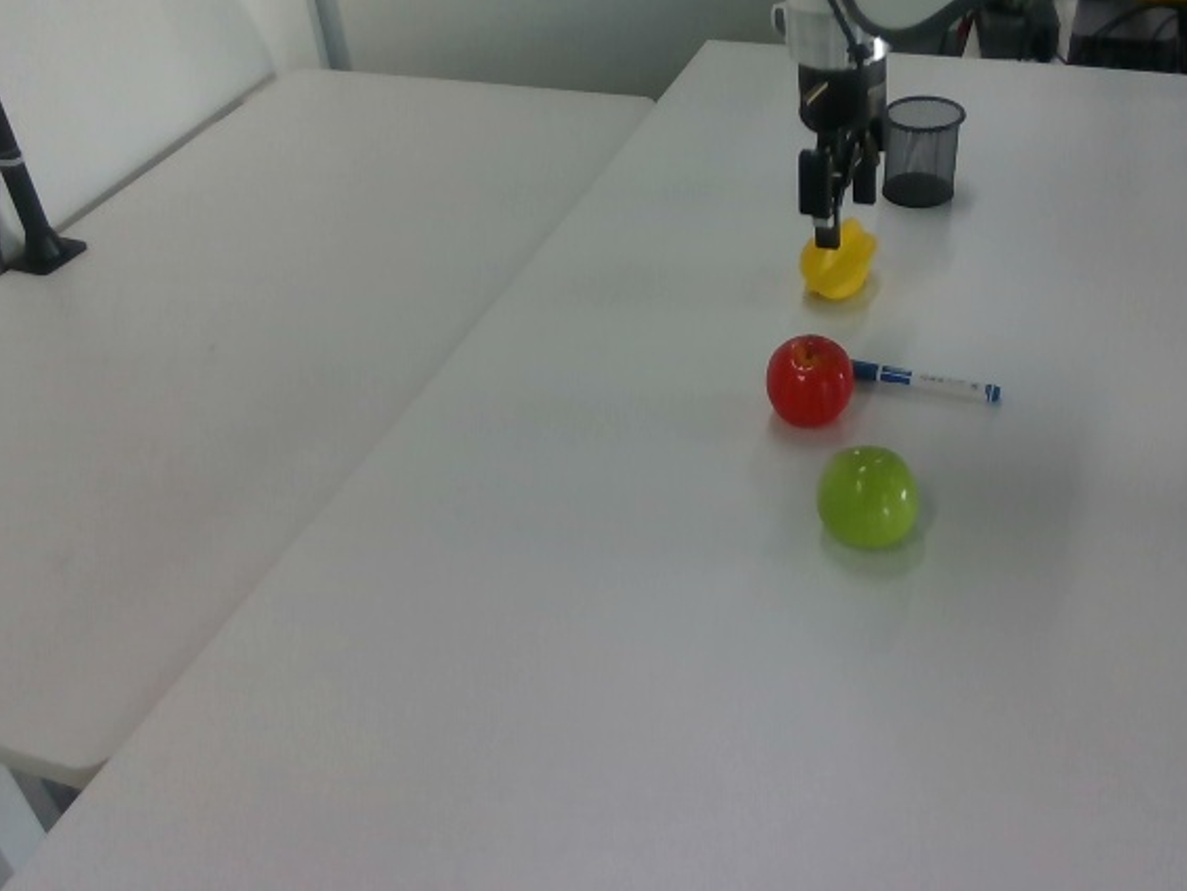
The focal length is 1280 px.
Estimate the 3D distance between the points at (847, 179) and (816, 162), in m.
0.048
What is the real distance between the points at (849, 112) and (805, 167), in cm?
5.8
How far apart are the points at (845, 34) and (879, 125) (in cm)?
15.7
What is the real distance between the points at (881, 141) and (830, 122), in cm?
11.6
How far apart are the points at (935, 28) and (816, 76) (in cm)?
16.9
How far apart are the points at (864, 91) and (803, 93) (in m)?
0.053
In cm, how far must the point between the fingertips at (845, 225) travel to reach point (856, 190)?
4.4
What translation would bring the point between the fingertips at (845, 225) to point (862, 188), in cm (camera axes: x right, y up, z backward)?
1.9, 3.8, -1.7
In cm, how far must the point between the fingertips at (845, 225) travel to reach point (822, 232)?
5.9
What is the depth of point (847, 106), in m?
1.081
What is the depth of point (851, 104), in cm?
108.1
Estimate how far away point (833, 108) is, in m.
1.085
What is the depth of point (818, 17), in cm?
103.6
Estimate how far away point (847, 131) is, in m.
1.114
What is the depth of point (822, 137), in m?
1.105
